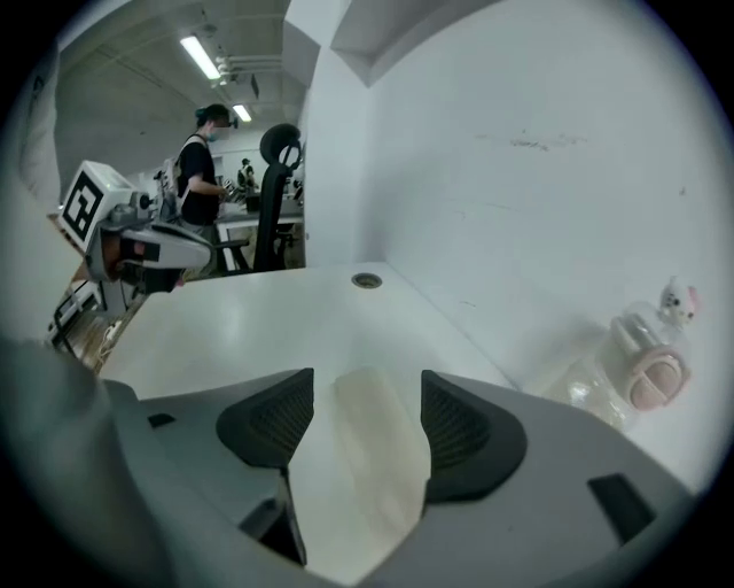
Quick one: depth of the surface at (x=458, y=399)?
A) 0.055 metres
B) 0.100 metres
A
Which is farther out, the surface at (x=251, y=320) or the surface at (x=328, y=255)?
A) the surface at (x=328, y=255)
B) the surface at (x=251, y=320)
A
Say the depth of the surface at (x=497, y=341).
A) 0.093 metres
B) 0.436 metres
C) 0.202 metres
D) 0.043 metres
C
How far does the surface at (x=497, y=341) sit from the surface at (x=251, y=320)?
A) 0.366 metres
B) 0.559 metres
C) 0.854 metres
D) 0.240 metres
A
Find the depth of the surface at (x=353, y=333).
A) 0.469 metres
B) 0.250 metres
B
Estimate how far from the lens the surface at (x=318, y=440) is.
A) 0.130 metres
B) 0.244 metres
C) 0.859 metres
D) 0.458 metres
A
